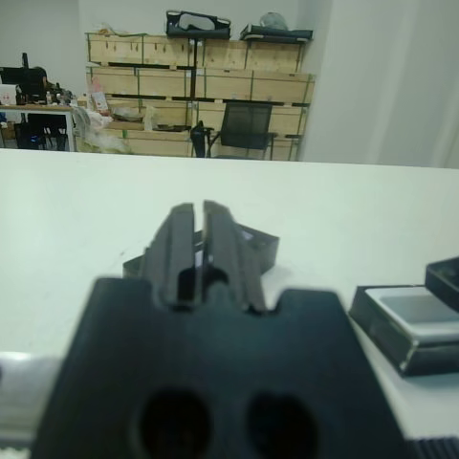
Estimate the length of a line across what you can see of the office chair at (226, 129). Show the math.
Actual span ≈ 61.9 cm
Endpoints: (192, 129), (267, 130)
Span in pixels = √((267 - 192)² + (130 - 129)²) = 75 px
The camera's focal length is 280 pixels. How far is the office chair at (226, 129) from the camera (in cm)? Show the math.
Depth = focal length · actual span / span in pixels = 280 · 61.9 / 75 = 231.1 cm
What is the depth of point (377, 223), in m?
0.333
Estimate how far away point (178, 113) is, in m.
2.604
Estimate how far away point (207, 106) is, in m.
2.453
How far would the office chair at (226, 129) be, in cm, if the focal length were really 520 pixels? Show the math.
Depth = focal length · actual span / span in pixels = 520 · 61.9 / 75 = 429.2 cm
